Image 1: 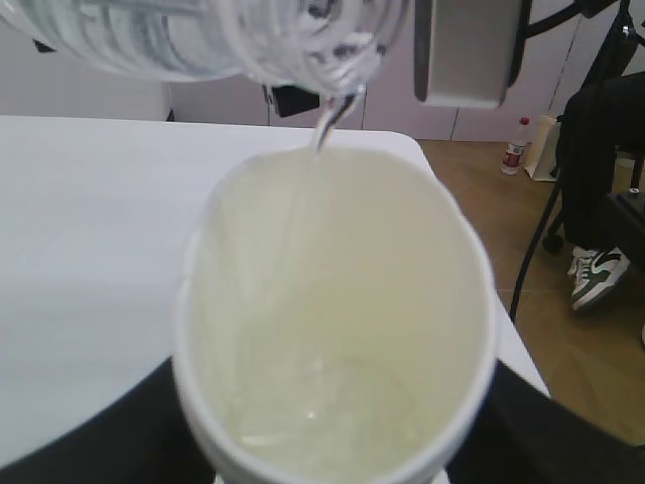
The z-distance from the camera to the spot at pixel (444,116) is 228 cm.
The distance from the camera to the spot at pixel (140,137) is 47 cm.
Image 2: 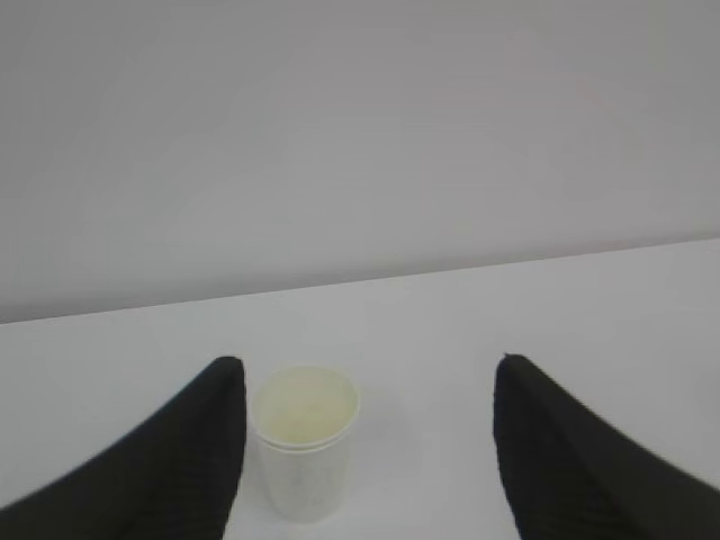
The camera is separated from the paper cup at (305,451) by 33 cm.
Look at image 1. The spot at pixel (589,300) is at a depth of 139 cm.
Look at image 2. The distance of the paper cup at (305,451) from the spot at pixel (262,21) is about 35 cm.
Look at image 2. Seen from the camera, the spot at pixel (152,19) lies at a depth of 46 cm.
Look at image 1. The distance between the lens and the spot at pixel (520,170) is 215 cm.
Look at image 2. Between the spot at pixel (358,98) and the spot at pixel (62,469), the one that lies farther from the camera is the spot at pixel (358,98).
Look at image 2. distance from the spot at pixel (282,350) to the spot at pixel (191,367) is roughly 8 cm
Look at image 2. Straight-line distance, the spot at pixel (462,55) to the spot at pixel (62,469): 48 cm.
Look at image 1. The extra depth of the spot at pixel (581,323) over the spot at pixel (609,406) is 23 cm.
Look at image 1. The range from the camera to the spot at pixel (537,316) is 139 cm.
